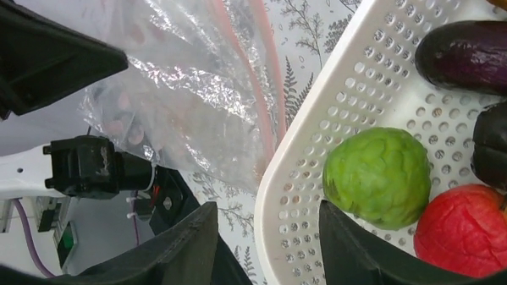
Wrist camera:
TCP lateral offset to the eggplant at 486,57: right 5.0 inches
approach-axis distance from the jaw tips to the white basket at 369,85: 4.7 inches
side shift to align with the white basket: right 2.9 inches
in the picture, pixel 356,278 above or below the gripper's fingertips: below
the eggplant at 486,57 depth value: 7.5 inches
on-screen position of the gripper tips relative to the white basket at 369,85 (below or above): below
